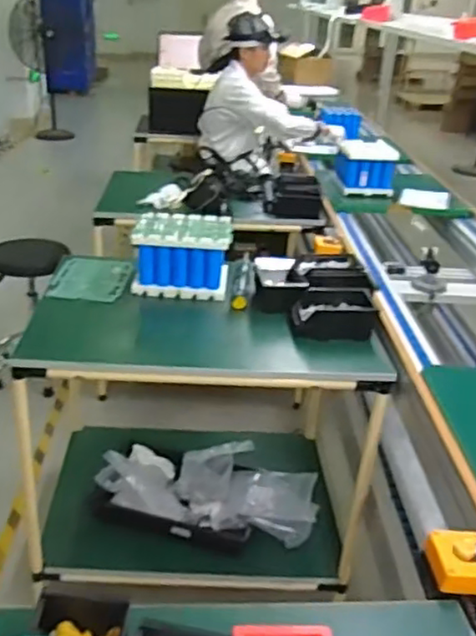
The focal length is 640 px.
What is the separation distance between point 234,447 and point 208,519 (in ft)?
0.80

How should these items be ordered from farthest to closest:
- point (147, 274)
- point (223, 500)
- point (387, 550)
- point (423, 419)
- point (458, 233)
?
point (458, 233), point (223, 500), point (147, 274), point (387, 550), point (423, 419)

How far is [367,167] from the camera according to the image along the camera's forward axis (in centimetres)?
276.0

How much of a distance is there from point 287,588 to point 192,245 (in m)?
0.97

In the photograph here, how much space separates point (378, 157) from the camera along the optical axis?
8.897ft

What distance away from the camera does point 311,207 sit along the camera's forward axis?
256.2 cm

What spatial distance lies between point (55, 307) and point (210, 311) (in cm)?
41.2

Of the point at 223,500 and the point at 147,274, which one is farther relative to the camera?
the point at 223,500

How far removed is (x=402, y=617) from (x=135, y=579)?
1.03 meters

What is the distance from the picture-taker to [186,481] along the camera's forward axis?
191.0cm

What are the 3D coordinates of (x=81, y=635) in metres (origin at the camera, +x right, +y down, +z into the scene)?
(-0.187, 0.377, 0.746)

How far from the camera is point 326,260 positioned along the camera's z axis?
1.95 metres

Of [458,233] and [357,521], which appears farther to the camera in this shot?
[458,233]

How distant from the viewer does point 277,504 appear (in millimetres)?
1896

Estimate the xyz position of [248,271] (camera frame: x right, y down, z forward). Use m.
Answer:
(0.026, -0.135, 1.870)

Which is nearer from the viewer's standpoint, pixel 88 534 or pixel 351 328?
pixel 351 328

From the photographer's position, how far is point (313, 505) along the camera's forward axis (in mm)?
1917

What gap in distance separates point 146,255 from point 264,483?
2.530 feet

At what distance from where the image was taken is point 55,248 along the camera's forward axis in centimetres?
269.8

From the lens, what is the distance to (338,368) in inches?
59.23

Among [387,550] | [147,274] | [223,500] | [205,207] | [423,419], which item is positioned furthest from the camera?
[205,207]

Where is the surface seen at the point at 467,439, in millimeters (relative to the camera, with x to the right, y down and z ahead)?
(514, 274, 1494)

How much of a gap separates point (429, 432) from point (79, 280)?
1002 millimetres
